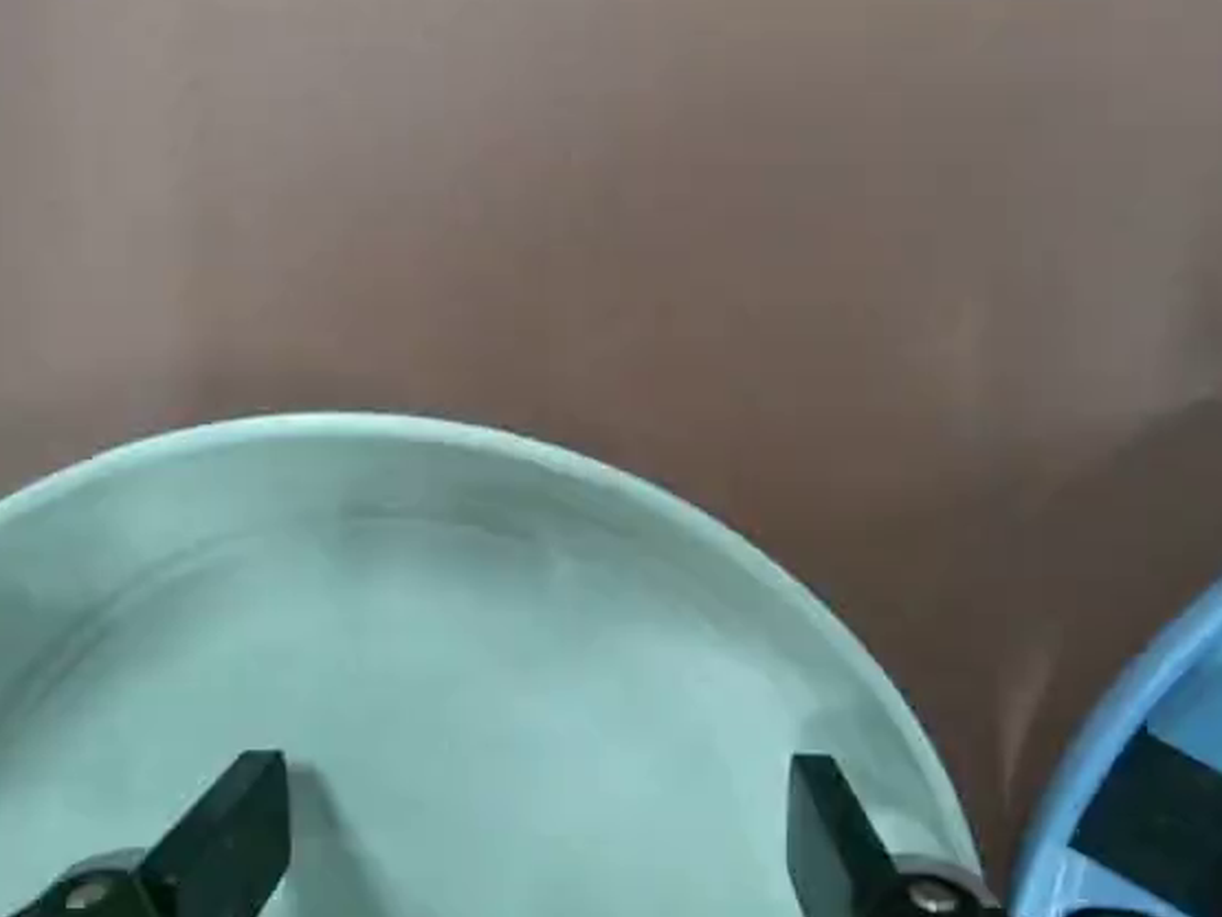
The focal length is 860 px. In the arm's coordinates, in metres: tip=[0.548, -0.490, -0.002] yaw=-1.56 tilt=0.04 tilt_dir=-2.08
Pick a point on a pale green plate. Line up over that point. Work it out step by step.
Pale green plate: at (537, 687)
Going straight down, the gripper lands at: (543, 766)
Gap right in the picture ≈ -0.001 m
Gap up in the picture ≈ 0.020 m
Picture right, in the arm's axes = (cos(yaw), sin(yaw)) = (cos(-1.56), sin(-1.56)) = (0.011, -1.000)
Picture up, in the arm's axes = (-sin(yaw), cos(yaw)) = (1.000, 0.011)
Move = gap right × picture right + gap up × picture up = -0.001 × (0.011, -1.000) + 0.020 × (1.000, 0.011) = (0.020, 0.001) m
New position = tip + move = (0.548, -0.490) + (0.020, 0.001) = (0.568, -0.489) m
Distance to move = √(0.020² + 0.001²) = 0.02002 m
Lined up before moving (within 0.02 m)? 0.02002 ≥ 0.02, so no
